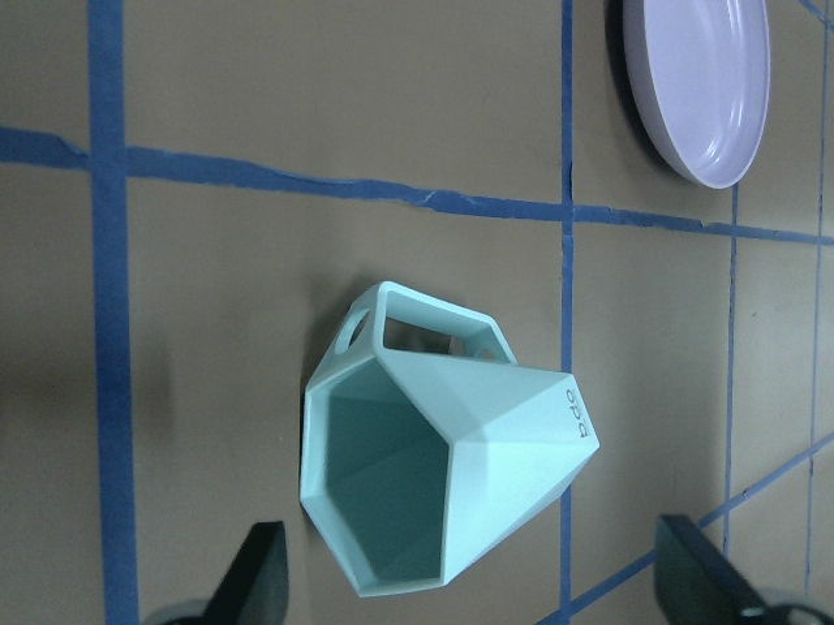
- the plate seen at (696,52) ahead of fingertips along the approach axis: 30.5 centimetres
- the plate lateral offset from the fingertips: right by 18.5 centimetres
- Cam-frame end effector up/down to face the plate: up
